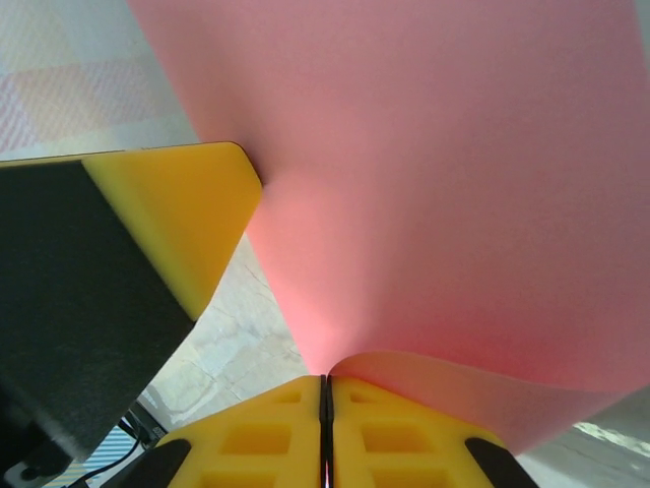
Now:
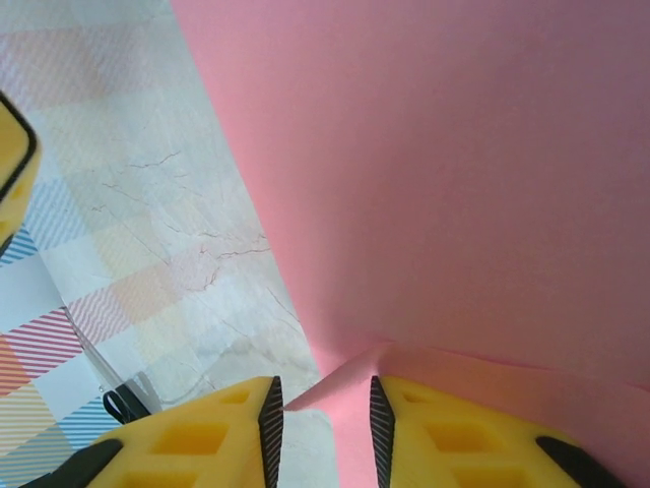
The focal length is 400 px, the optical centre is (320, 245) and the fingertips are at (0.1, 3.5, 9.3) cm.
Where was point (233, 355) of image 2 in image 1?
[225, 339]
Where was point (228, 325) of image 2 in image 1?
[217, 310]
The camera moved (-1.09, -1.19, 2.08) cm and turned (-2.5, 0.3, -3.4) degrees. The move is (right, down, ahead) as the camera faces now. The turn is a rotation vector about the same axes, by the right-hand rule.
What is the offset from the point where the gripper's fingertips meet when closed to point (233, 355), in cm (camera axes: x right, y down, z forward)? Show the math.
Same point in image 1: (225, 339)
Lens distortion: small
Corrected for the turn = (225, 339) rotated by (2.5, -0.3, 3.4) degrees = (219, 315)
Parallax in y = 315 - 355 = -40 px
Pixels from centre = 315 - 245 = 70 px
Depth = (focal length * move down - pixels from centre * move ahead) / parallax = (400 * (-1.19) - 70 * 2.08) / (-40) = (-476 - 145.6) / (-40) = -621.6 / (-40) = 15.5 cm
Right of the camera = (x - centre x) * depth / focal length = (233 - 320) * 15.5 / 400 = -3.4 cm
Down from the camera = (y - centre y) * depth / focal length = (355 - 245) * 15.5 / 400 = 4.3 cm
Offset = (right, down, depth) - fingertips = (-3.4, 4.3, 15.5) - (0.1, 3.5, 9.3) = (-3.5, 0.8, 6.2) cm
Is that point where the fingertips would close? no
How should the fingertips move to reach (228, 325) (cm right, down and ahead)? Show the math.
Same point in image 1: (217, 310)
Lens distortion: small
Corrected for the turn = (217, 310) rotated by (2.5, -0.3, 3.4) degrees = (212, 286)
Parallax in y = 286 - 325 = -39 px
Pixels from centre = 286 - 245 = 41 px
Depth = (focal length * move down - pixels from centre * move ahead) / parallax = (400 * (-1.19) - 41 * 2.08) / (-39) = (-476 - 85.28) / (-39) = -561.28 / (-39) = 14.4 cm
Right of the camera = (x - centre x) * depth / focal length = (228 - 320) * 14.4 / 400 = -3.3 cm
Down from the camera = (y - centre y) * depth / focal length = (325 - 245) * 14.4 / 400 = 2.9 cm
Offset = (right, down, depth) - fingertips = (-3.3, 2.9, 14.4) - (0.1, 3.5, 9.3) = (-3.4, -0.6, 5.1) cm
Is that point where the fingertips would close? no
